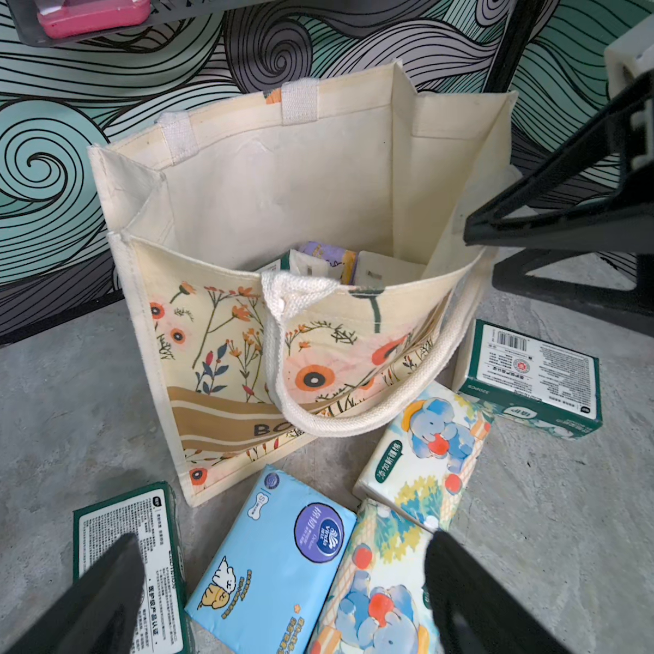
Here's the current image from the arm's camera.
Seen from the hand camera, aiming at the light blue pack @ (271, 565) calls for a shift down.
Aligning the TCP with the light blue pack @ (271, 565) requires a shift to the left.
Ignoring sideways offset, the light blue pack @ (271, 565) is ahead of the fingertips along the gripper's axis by 138 millimetres.
